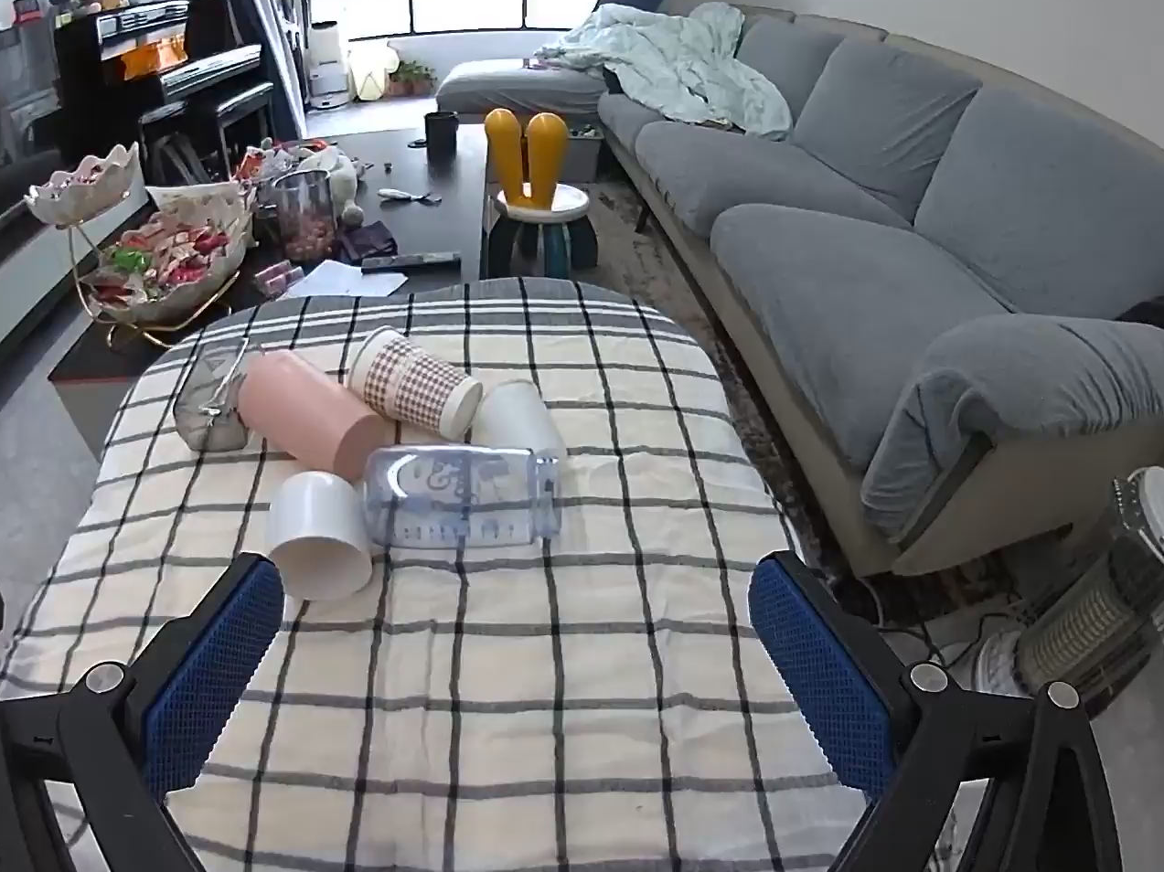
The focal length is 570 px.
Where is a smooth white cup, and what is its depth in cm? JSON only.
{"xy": [316, 541], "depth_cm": 31.2}
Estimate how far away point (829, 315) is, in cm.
77.2
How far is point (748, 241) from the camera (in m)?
1.014
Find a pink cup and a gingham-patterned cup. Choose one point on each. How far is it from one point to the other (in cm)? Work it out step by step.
Pink cup: at (291, 405), depth ~ 40.2 cm
Gingham-patterned cup: at (408, 384), depth ~ 42.9 cm
Offset in the image plane ~ 8.8 cm
Depth offset = 42.9 - 40.2 = 2.7 cm
Total distance = sqrt(offset in the image plane**2 + depth offset**2) = sqrt(8.8**2 + 2.7**2) = 9.2 cm
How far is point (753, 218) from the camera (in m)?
1.051
